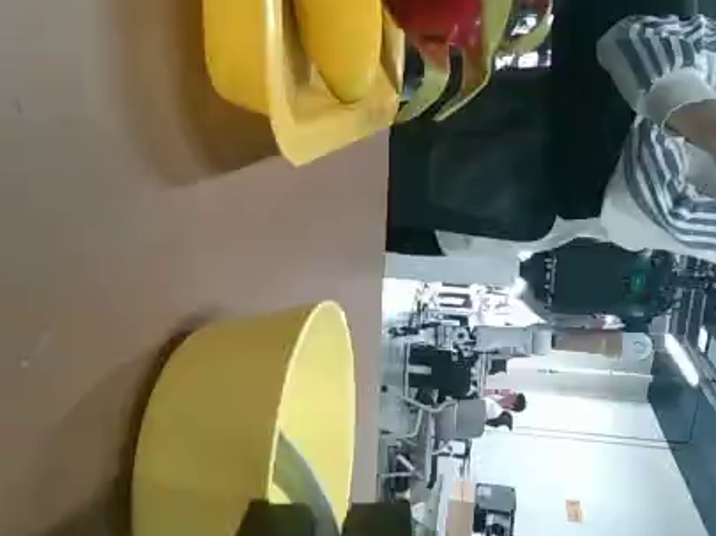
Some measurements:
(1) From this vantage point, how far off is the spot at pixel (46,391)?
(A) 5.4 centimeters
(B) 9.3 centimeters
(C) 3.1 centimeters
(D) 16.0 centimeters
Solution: (D)
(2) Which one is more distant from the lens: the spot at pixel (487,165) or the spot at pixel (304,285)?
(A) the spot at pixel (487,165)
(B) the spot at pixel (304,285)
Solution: (A)
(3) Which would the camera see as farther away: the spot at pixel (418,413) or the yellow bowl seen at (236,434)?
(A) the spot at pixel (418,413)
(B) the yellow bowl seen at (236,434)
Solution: (A)
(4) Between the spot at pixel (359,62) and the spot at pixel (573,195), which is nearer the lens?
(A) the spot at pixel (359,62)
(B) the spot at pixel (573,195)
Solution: (A)
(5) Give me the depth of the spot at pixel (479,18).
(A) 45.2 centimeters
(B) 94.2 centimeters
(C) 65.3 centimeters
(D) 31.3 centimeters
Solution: (D)
